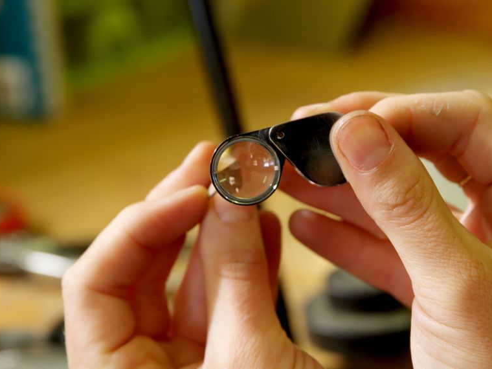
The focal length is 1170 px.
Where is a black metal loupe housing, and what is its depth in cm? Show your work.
Pixel: (268, 155)
Endpoints: (211, 178), (329, 142)
Size in pixels = √((329 − 211)² + (178 − 142)²) = 123 px
Actual size ≈ 3.8 cm
Distance from the camera = focal length × actual size ÷ size in pixels = 1170 × 3.8 ÷ 123 = 36.1 cm
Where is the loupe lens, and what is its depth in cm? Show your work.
Pixel: (246, 170)
Endpoints: (213, 179), (279, 162)
Size in pixels = √((279 − 213)² + (179 − 162)²) = 68 px
Actual size ≈ 2.1 cm
Distance from the camera = focal length × actual size ÷ size in pixels = 1170 × 2.1 ÷ 68 = 36.1 cm
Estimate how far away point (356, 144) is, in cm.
33.5
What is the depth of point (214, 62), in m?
0.418
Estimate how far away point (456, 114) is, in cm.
37.5
